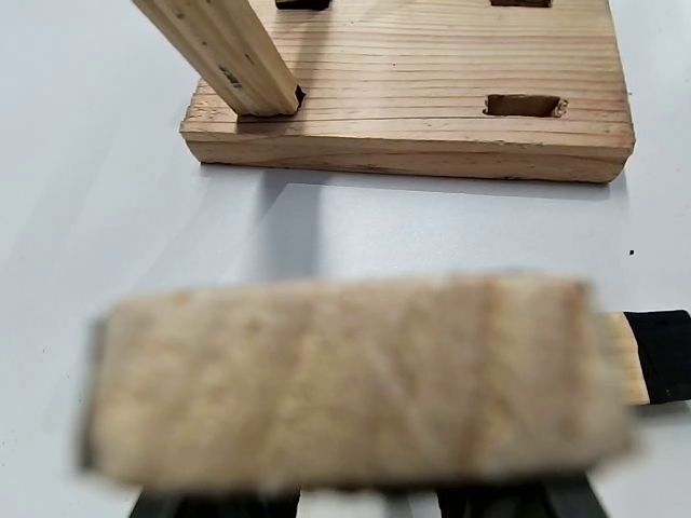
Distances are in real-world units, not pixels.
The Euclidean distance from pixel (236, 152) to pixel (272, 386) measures 16.6 cm.
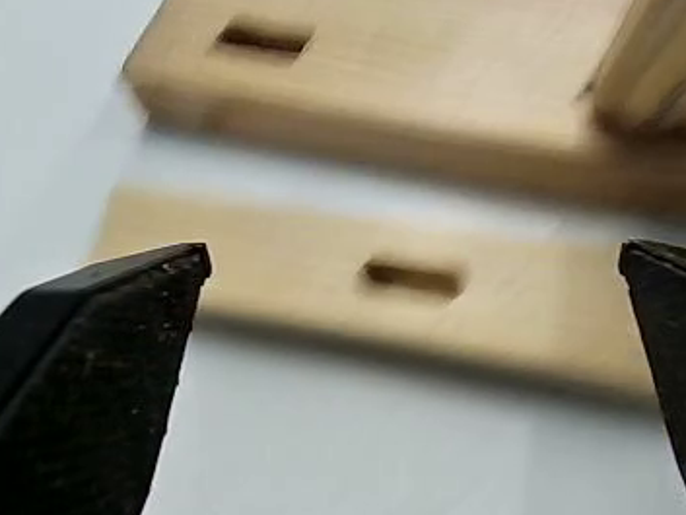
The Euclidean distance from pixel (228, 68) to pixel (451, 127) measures 8.7 cm.
